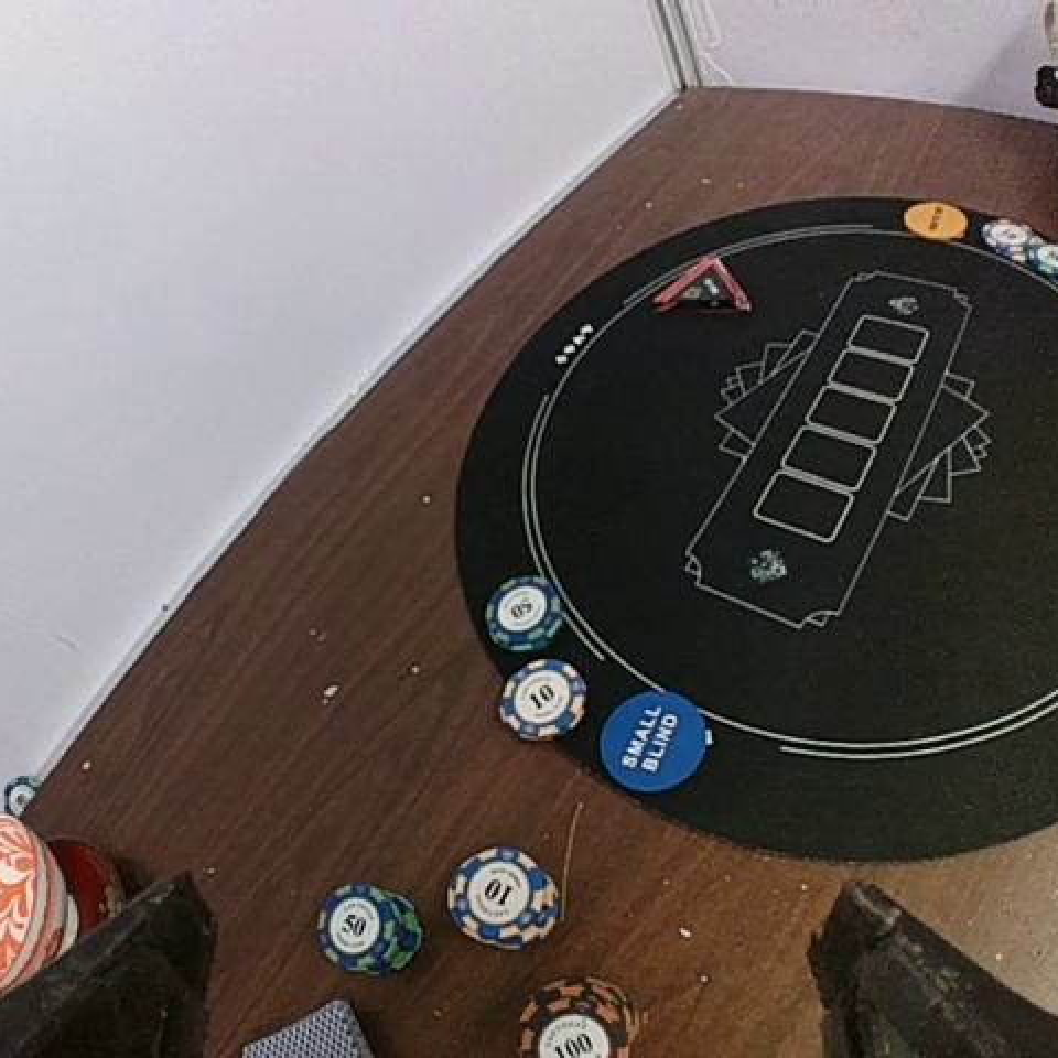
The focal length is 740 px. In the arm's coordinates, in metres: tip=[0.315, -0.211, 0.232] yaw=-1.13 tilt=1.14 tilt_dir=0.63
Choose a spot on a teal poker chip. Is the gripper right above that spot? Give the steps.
Teal poker chip: pixel (525, 605)
Where the gripper would land: (713, 1007)
Offset right in the image ≈ -0.071 m
Offset up in the image ≈ 0.204 m
Image right, in the arm's axes = (cos(yaw), sin(yaw)) = (cos(-1.13), sin(-1.13)) = (0.427, -0.904)
Image up, in the arm's axes = (-sin(yaw), cos(yaw)) = (0.904, 0.427)
Move = offset right × image right + offset up × image up = -0.071 × (0.427, -0.904) + 0.204 × (0.904, 0.427) = (0.154, 0.151) m
Goal = tip + move = (0.315, -0.211) + (0.154, 0.151) = (0.469, -0.060) m
Length of the move = √(0.154² + 0.151²) = 0.216 m
Lined up (within 0.02 m)? 0.216 ≥ 0.02, so no
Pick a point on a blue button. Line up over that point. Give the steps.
Blue button: pixel (653, 732)
Where the gripper would land: (713, 1007)
Offset right in the image ≈ -0.014 m
Offset up in the image ≈ 0.124 m
Image right, in the arm's axes = (cos(yaw), sin(yaw)) = (cos(-1.13), sin(-1.13)) = (0.427, -0.904)
Image up, in the arm's axes = (-sin(yaw), cos(yaw)) = (0.904, 0.427)
Move = offset right × image right + offset up × image up = -0.014 × (0.427, -0.904) + 0.124 × (0.904, 0.427) = (0.106, 0.066) m
Goal = tip + move = (0.315, -0.211) + (0.106, 0.066) = (0.421, -0.145) m
Length of the move = √(0.106² + 0.066²) = 0.125 m
Lined up before the move (within 0.02 m)? 0.125 ≥ 0.02, so no
